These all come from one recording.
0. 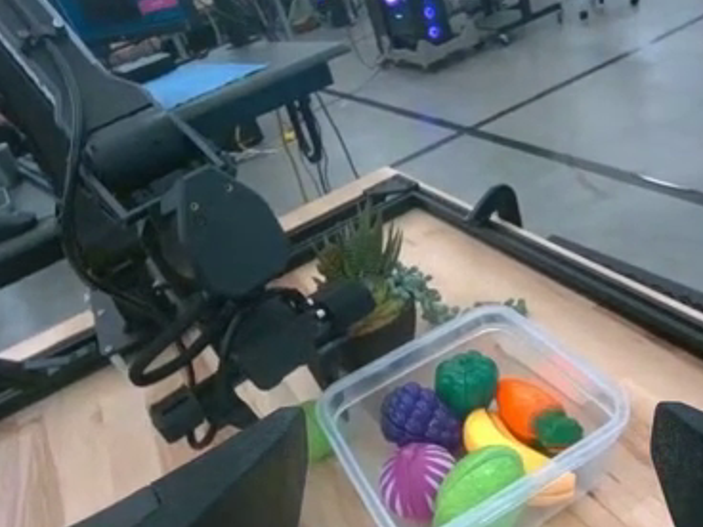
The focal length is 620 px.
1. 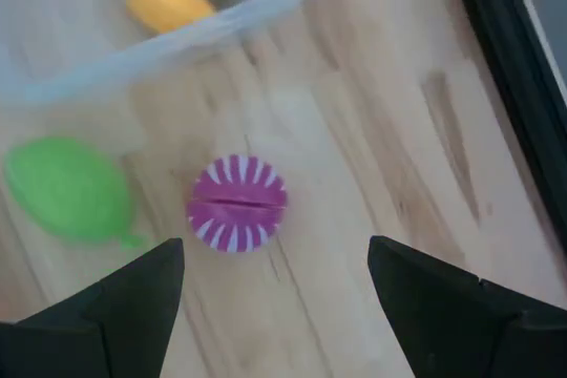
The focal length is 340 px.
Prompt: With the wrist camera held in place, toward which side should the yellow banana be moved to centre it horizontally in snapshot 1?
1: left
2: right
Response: 2

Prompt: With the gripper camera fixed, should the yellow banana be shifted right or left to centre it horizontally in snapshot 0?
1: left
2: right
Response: 1

